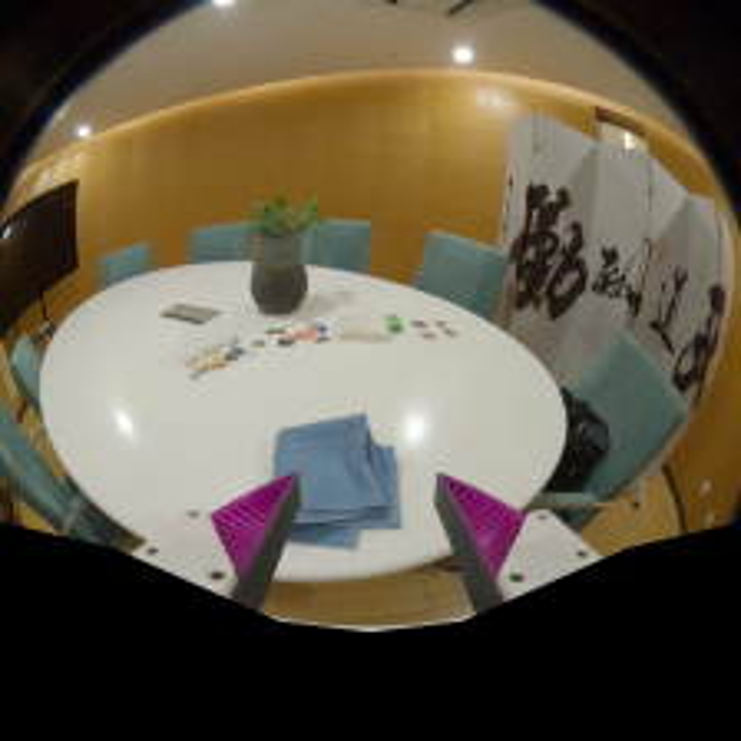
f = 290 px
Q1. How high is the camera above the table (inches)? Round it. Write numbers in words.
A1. sixteen inches

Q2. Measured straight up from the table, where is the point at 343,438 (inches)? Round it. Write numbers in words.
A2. two inches

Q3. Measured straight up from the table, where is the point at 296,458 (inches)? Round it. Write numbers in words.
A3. one inch

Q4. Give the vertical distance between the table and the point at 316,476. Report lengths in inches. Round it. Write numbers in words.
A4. one inch

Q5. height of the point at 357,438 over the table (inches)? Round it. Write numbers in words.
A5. two inches

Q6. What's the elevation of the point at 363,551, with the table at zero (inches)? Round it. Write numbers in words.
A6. zero inches

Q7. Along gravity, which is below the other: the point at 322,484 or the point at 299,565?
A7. the point at 299,565

